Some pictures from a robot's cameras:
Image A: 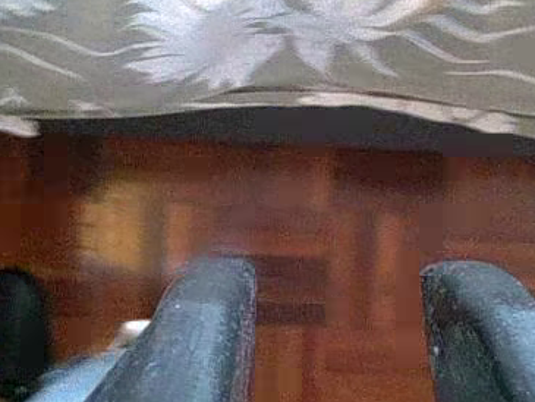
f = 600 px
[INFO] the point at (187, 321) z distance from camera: 7.0 centimetres
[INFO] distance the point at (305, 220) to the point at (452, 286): 62.3 centimetres
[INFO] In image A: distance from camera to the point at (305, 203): 70.7 centimetres
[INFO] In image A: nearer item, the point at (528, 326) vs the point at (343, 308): the point at (528, 326)
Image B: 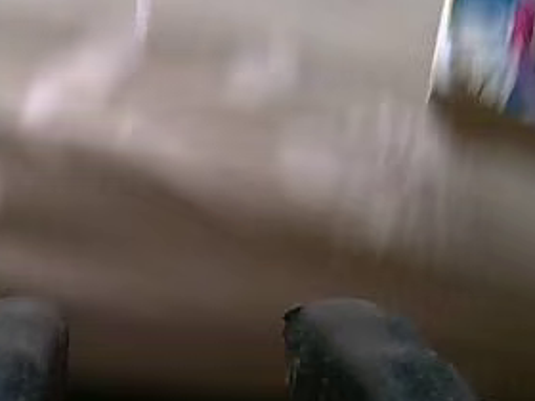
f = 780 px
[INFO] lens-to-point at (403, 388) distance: 7.2 centimetres
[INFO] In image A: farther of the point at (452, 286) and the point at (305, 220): the point at (305, 220)
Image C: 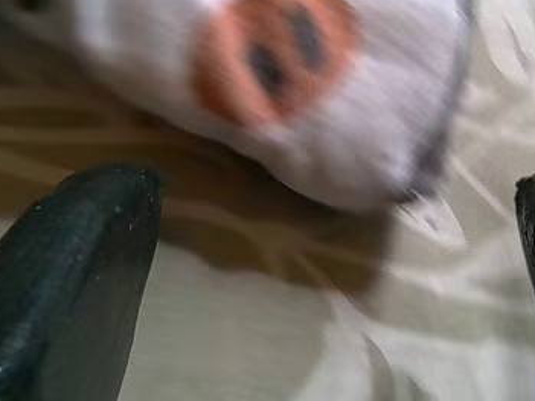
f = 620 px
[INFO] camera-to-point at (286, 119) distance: 10.1 centimetres
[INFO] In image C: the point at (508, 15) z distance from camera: 14.8 centimetres
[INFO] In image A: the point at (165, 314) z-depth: 7.2 centimetres
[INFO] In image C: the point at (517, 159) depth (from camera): 13.9 centimetres
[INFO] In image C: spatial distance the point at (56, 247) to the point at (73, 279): 0.5 centimetres
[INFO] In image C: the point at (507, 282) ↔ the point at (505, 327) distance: 0.9 centimetres
